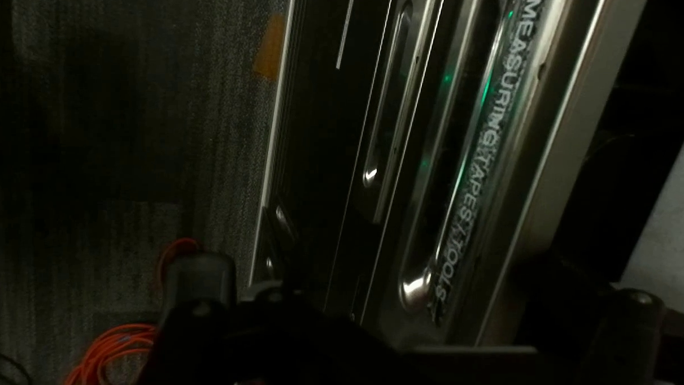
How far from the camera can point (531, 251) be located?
0.148 meters

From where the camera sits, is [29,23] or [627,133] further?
[29,23]

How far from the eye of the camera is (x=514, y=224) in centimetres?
14.6

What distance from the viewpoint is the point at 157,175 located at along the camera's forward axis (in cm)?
98.4

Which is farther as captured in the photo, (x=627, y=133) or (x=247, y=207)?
(x=247, y=207)

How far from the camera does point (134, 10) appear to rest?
2.798 ft

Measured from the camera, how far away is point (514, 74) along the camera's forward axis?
0.474ft

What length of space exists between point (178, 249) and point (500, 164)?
104.8 centimetres

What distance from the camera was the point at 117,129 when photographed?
0.921 meters

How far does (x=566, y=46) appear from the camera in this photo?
133 mm

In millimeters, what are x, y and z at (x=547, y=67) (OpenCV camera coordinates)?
(67, -40, 134)

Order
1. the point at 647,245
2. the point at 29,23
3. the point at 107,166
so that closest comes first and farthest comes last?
the point at 647,245 < the point at 29,23 < the point at 107,166

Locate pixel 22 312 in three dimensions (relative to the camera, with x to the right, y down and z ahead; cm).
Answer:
(-76.0, 28.7, 99.4)

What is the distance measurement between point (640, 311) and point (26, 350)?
51.58 inches

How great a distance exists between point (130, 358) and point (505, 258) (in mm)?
1230

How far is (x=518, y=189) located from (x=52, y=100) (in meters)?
0.989

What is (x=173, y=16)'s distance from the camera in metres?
0.878

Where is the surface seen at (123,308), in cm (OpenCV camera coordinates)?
(-56.6, 30.1, 107.8)

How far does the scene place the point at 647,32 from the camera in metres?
0.159

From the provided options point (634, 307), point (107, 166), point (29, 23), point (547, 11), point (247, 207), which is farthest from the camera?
point (247, 207)

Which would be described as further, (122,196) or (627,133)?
(122,196)

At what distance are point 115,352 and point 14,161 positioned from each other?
536 millimetres

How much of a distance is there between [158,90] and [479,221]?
0.919 m
